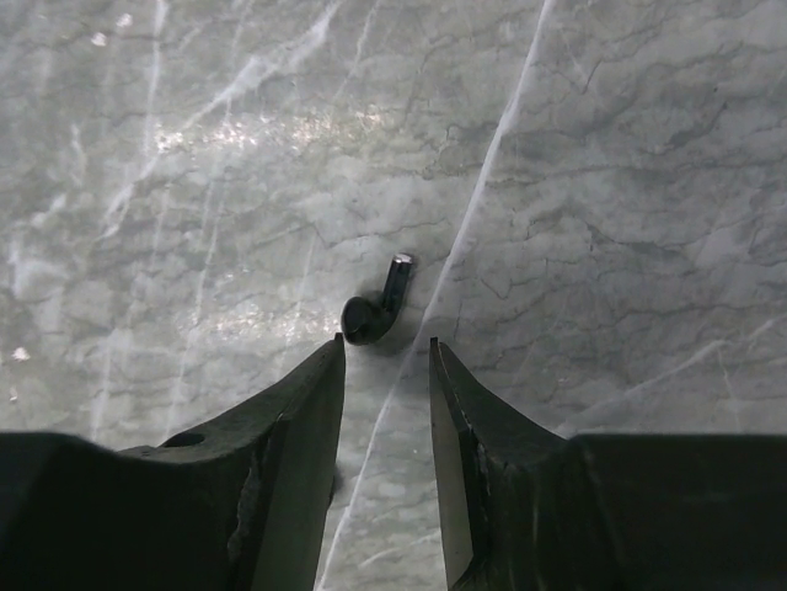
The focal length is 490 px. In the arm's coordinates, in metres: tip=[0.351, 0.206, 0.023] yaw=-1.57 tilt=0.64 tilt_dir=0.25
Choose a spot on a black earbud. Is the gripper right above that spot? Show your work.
Black earbud: pixel (367, 319)
Going straight down, the gripper lands at: (392, 340)
Gap right in the image ≈ -0.006 m
Gap up in the image ≈ 0.010 m
Image right, in the arm's axes = (cos(yaw), sin(yaw)) = (cos(-1.57), sin(-1.57)) = (0.001, -1.000)
Image up, in the arm's axes = (-sin(yaw), cos(yaw)) = (1.000, 0.001)
Move = gap right × image right + gap up × image up = -0.006 × (0.001, -1.000) + 0.010 × (1.000, 0.001) = (0.010, 0.006) m
Target = tip + move = (0.351, 0.206) + (0.010, 0.006) = (0.361, 0.212) m
Length of the move = √(0.010² + 0.006²) = 0.012 m
Lined up (within 0.02 m)? 0.012 < 0.02, so yes
